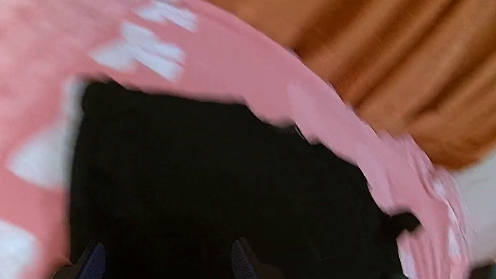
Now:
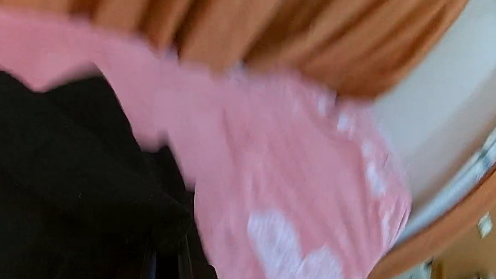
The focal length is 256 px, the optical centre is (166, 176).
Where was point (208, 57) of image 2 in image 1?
[375, 118]
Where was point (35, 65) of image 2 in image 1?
[291, 97]
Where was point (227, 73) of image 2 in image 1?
[381, 132]
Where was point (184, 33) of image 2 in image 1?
[365, 93]
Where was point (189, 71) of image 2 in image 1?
[365, 128]
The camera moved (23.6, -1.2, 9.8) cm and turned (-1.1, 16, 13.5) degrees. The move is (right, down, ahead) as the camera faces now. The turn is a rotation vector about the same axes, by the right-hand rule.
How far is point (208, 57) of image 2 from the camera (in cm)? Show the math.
In image 1: (375, 118)
Lens distortion: too large to triangulate
Depth by eye ≈ 47.8 cm
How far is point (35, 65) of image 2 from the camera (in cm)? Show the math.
In image 1: (291, 97)
Lens distortion: too large to triangulate
Depth by eye ≈ 29.1 cm
